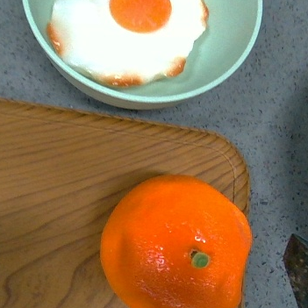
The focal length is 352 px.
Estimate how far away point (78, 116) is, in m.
0.218
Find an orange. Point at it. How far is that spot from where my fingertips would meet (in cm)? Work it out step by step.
Where the fingertips would meet: at (138, 246), depth ≈ 10.2 cm
Orange: at (175, 249), depth ≈ 15.3 cm
Forward = object depth − fingertip depth = 15.3 − 10.2 = 5.1 cm
Right of the fingertips ≈ 2.2 cm
Down from the fingertips ≈ 1.1 cm
Distance = √(forward² + right² + down²) = √(5.1² + 2.2² + 1.1²) = 5.7 cm
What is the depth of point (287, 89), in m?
0.252
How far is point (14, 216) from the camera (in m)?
0.202
